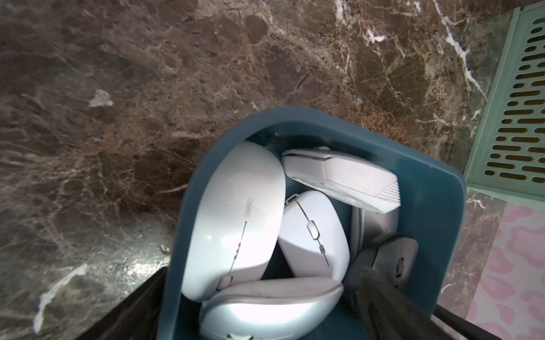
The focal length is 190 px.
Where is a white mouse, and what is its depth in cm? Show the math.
Location: (313, 243)
Edge pixels: (283, 253), (343, 228)
Size in pixels = √((343 - 283)² + (253 - 228)²) = 65 px
Physical size ≈ 5.2 cm
Depth = focal length × physical size / size in pixels = 190 × 5.2 / 65 = 15.2 cm
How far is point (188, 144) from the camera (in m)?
0.124
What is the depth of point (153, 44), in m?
0.107
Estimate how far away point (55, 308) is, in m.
0.108
